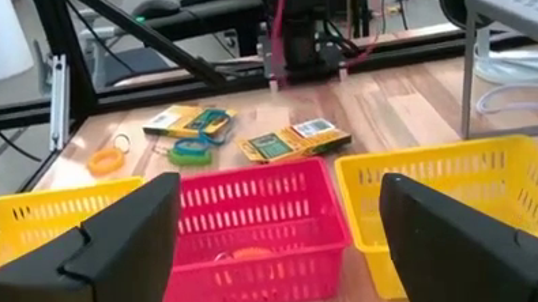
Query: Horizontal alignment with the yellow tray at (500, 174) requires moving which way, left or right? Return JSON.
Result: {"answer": "right"}
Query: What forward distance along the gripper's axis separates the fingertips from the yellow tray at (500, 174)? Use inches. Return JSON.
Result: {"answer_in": 8.6}
